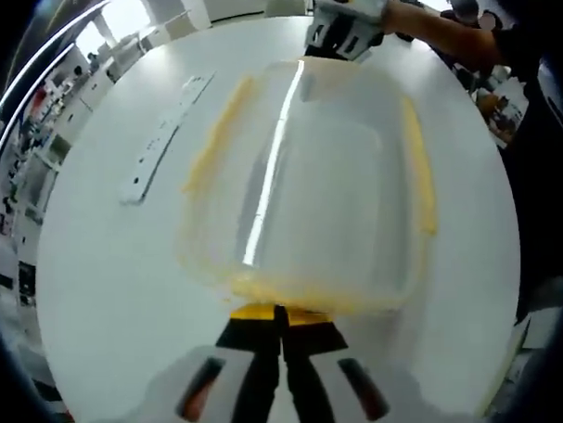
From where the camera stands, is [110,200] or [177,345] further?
[110,200]

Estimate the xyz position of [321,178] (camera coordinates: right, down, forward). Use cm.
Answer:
(4.0, -3.3, 19.2)

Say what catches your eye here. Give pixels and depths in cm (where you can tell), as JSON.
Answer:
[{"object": "white round table", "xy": [99, 265]}, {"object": "long white power strip", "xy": [159, 140], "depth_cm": 24.2}, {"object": "clear plastic storage box", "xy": [313, 182]}]

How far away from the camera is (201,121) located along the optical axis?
24.4 cm

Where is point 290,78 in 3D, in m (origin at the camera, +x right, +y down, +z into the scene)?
(0.016, -0.214, 0.262)

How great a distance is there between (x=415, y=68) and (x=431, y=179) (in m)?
0.327

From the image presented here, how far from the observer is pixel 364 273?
0.512ft

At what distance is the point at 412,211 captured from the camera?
169 mm

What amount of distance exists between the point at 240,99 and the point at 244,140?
3.49 inches

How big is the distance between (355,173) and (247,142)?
12.8cm

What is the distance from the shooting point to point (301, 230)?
0.577 feet

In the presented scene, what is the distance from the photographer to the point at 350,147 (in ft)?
0.666

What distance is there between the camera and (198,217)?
19.1 centimetres

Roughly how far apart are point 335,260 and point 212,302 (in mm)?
118

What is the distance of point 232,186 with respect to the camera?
7.85 inches

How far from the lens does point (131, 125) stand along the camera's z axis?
281 mm

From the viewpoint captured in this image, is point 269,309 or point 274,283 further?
point 274,283
